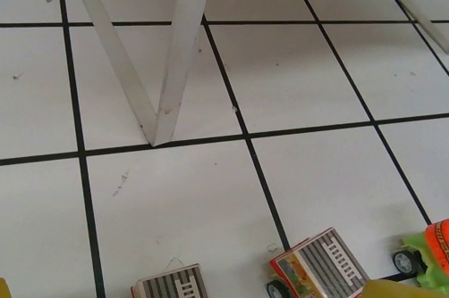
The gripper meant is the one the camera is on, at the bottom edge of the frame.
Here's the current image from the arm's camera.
Question: The orange-topped vehicle seen at (433, 254): left or right of the hand?
Answer: right

Question: Along the approach direction, how far is the orange-topped vehicle seen at (433, 254) past the fingertips? (in centimetres)
Answer: 7.4 centimeters

